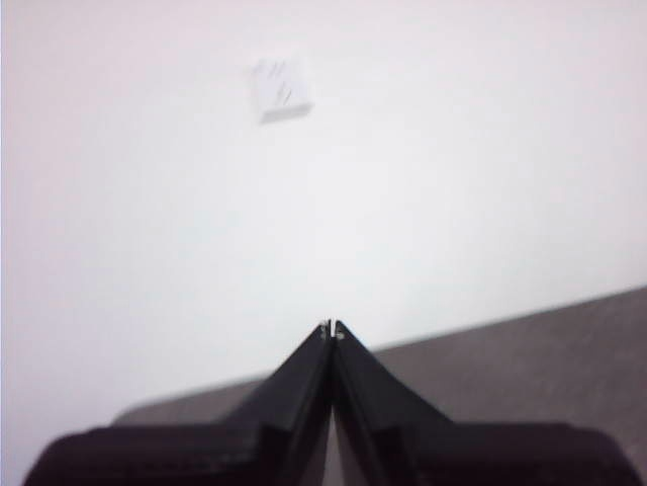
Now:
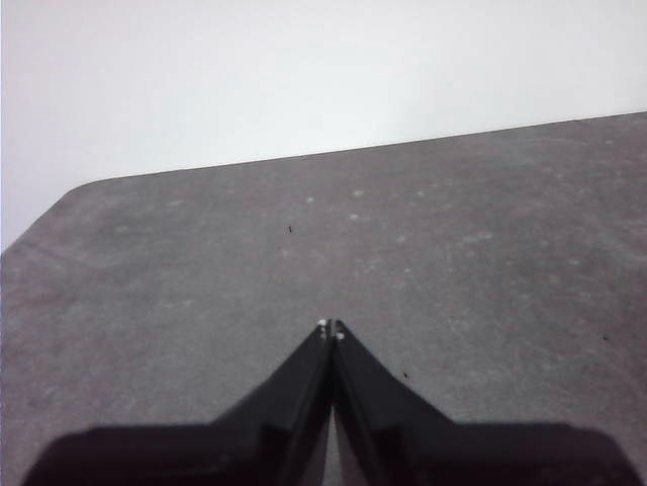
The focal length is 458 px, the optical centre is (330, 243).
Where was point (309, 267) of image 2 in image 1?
out of view
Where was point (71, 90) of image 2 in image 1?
[107, 342]
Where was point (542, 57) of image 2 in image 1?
[505, 267]
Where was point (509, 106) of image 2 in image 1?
[484, 307]
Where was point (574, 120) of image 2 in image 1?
[543, 310]
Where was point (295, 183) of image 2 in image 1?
hidden
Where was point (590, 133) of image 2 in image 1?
[559, 328]
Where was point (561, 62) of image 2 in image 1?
[522, 268]
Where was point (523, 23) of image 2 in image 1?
[484, 245]
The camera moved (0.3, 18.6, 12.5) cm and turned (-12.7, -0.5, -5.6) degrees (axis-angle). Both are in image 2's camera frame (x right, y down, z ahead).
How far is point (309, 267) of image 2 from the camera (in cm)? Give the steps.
Match in image 1: out of view, so can't triangulate
Depth by eye ≈ 45.8 cm
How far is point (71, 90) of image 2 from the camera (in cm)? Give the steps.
Match in image 1: (107, 342)
Lens distortion: small
With the camera's turn undone = (107, 342) rotated by (12.7, 0.5, 5.6) degrees = (112, 218)
Parallax in y = 218 - 90 = 128 px
Pixels from centre = 218 - 243 = -25 px
Depth = (focal length × move down - pixels from centre × move ahead) / parallax = (458 × 18.6 - (-25) × 12.5) / 128 = (8518.8 - (-312.5)) / 128 = 8831.3 / 128 = 69.0 cm
